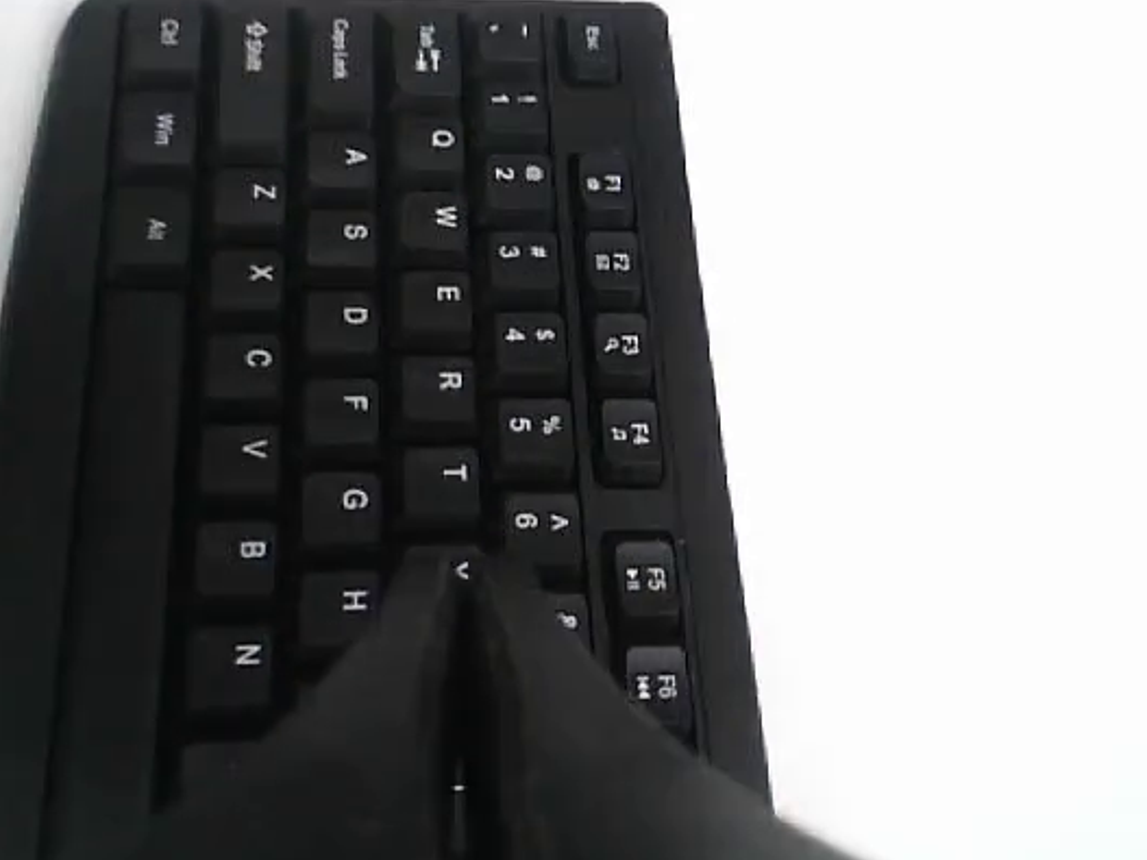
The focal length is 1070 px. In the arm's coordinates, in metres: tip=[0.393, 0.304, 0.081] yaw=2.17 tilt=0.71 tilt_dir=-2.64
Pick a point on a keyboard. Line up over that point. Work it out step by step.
Keyboard: pixel (355, 295)
Going straight down, the gripper lands at: (404, 726)
Offset right in the image ≈ -0.013 m
Offset up in the image ≈ 0.082 m
Image right, in the arm's axes = (cos(yaw), sin(yaw)) = (cos(2.17), sin(2.17)) = (-0.564, 0.826)
Image up, in the arm's axes = (-sin(yaw), cos(yaw)) = (-0.826, -0.564)
Move = offset right * image right + offset up * image up = -0.013 * (-0.564, 0.826) + 0.082 * (-0.826, -0.564) = (-0.060, -0.057) m
Target = tip + move = (0.393, 0.304) + (-0.060, -0.057) = (0.333, 0.247) m
Distance to move = sqrt((-0.060)^2 + (-0.057)^2) = 0.083 m
Lined up to begin with (within 0.02 m)? 0.083 >= 0.02, so no
